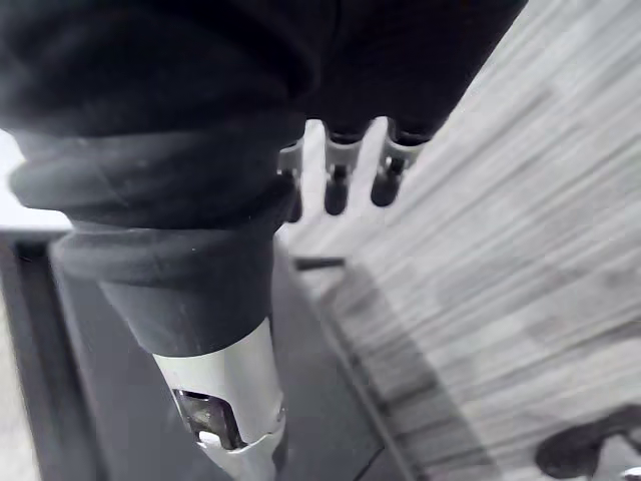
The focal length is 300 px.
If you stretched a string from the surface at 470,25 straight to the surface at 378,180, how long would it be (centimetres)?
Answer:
10.8 centimetres
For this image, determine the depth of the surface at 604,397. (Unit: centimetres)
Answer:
45.2 centimetres
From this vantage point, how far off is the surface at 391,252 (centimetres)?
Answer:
66.5 centimetres
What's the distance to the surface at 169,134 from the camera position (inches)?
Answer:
1.8 inches
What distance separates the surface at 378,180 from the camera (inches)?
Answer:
6.8 inches
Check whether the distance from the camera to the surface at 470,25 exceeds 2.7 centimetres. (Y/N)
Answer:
Y
